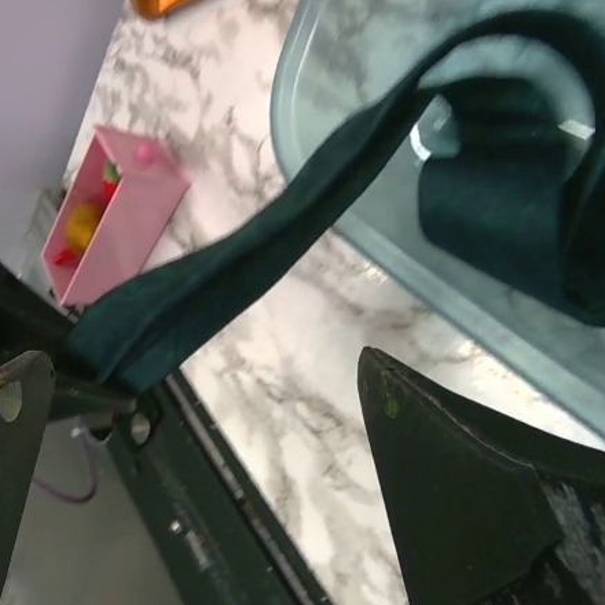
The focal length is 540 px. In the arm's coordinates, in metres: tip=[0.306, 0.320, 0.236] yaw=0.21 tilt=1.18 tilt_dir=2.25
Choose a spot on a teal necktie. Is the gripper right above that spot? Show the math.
Teal necktie: at (558, 228)
Where the gripper would land: (507, 346)
Offset right in the picture ≈ 0.051 m
Offset up in the picture ≈ 0.046 m
Picture right, in the arm's axes = (cos(yaw), sin(yaw)) = (cos(0.21), sin(0.21)) = (0.978, 0.208)
Picture up, in the arm's axes = (-sin(yaw), cos(yaw)) = (-0.208, 0.978)
Move = offset right × picture right + offset up × picture up = 0.051 × (0.978, 0.208) + 0.046 × (-0.208, 0.978) = (0.040, 0.056) m
Goal = tip + move = (0.306, 0.320) + (0.040, 0.056) = (0.346, 0.376) m
Distance to move = √(0.040² + 0.056²) = 0.069 m
Lined up (within 0.02 m)? 0.069 ≥ 0.02, so no
